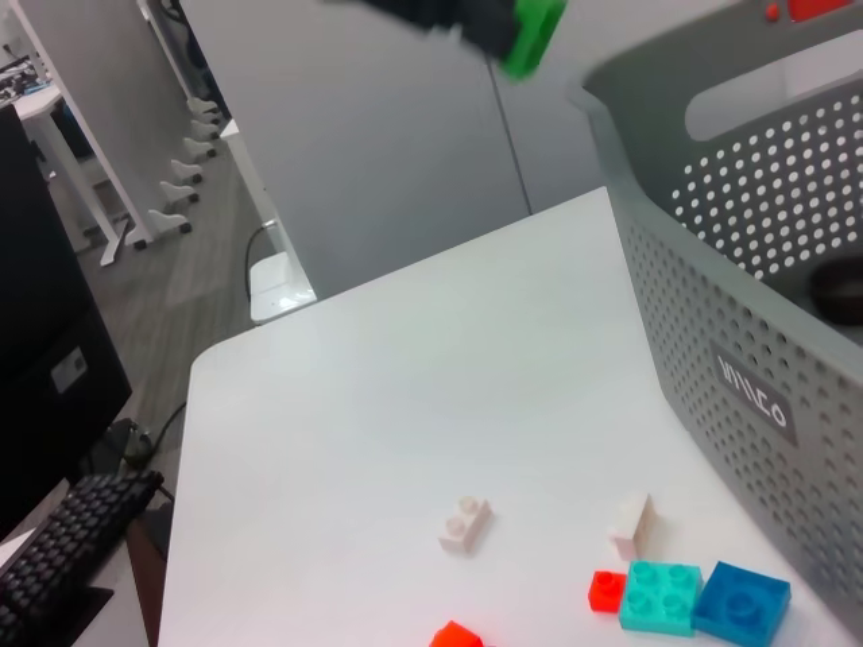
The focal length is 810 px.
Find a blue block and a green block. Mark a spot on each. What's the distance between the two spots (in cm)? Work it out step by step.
Blue block: at (742, 605), depth ≈ 33.6 cm
Green block: at (661, 593), depth ≈ 35.2 cm
Difference in the image plane ≈ 2.8 cm
Depth difference = 35.2 − 33.6 = 1.6 cm
Total distance = √(difference in the image plane² + depth difference²) = √(2.8² + 1.6²) = 3.2 cm
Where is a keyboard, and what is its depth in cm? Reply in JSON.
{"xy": [58, 560], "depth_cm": 83.1}
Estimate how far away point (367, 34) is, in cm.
72.7
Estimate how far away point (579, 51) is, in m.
0.78
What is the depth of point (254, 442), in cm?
57.4
